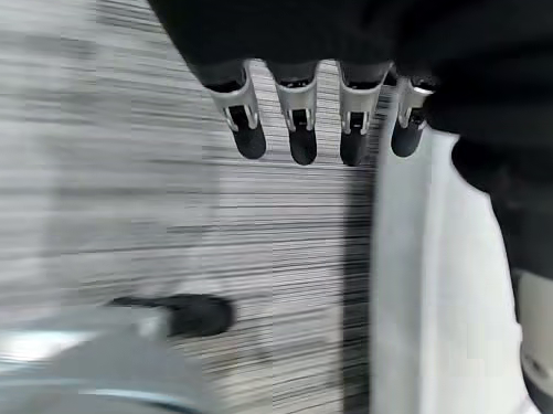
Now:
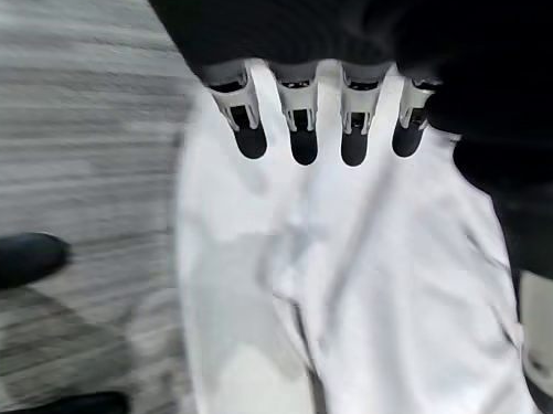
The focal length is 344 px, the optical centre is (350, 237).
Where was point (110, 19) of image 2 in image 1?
hidden
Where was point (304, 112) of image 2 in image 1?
on the gripper
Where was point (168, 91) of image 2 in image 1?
hidden
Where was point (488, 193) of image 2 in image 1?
on the gripper
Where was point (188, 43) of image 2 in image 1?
on the gripper
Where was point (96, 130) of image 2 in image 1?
hidden
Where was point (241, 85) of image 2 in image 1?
on the gripper
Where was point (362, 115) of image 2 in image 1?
on the gripper
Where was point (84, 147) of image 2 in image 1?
hidden
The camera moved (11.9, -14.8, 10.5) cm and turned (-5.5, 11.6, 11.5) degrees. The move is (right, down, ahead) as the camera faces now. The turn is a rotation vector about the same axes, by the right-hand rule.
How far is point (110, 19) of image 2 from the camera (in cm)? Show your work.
Match in image 1: hidden, so can't triangulate
Depth by eye ~ 59.8 cm
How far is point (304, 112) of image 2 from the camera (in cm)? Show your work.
Match in image 1: it moves with the camera, so can't triangulate
Depth by eye ~ 15.8 cm
